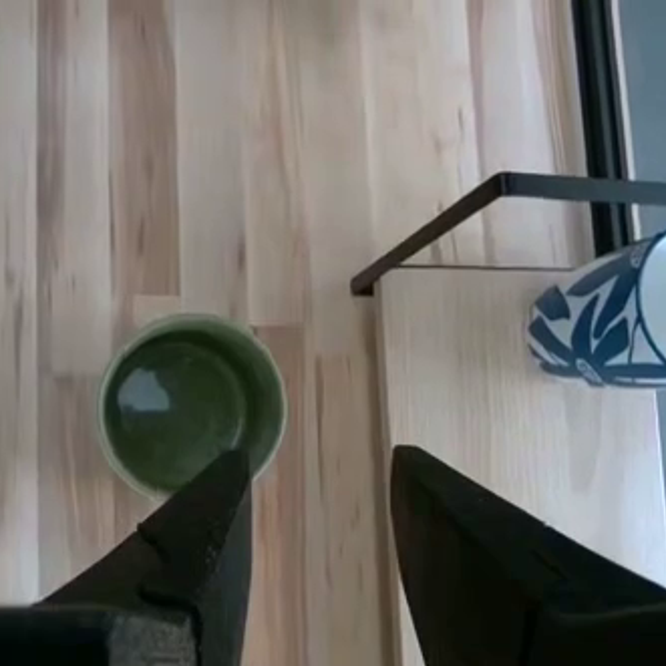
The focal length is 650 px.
[request] If this camera image were flipped horizontally once, which side of the patterned mug near (652,320) would the olive green mug near (194,389) be on: right or left?
[reply] right
[request] Suppose the robot wants the patterned mug near (652,320) to leave its view as fast as possible. Should it rotate the camera right or left?
[reply] left
[request] After a vertical flip (top swapped with bottom), which half of the image would the olive green mug near (194,389) be in, left or right?
[reply] left
